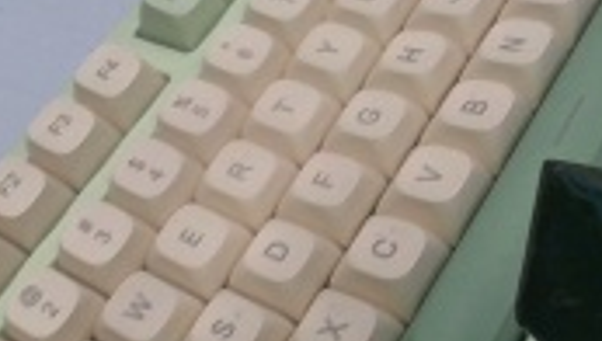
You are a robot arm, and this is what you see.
Q: The keyboard near column 294, row 189 and point column 266, row 224: distance (cm)?
A: 1.0cm
Q: what depth is the keyboard near column 294, row 189 at
Options: 32.3cm | 7.9cm | 16.0cm | 65.1cm
A: 16.0cm
Q: Could you estimate how far point column 391, row 227 is from the camera?
Options: 36.1cm | 23.2cm | 14.9cm
A: 14.9cm
Q: How far back from the lens is point column 92, row 241?
Options: 33.2cm | 15.8cm
A: 15.8cm
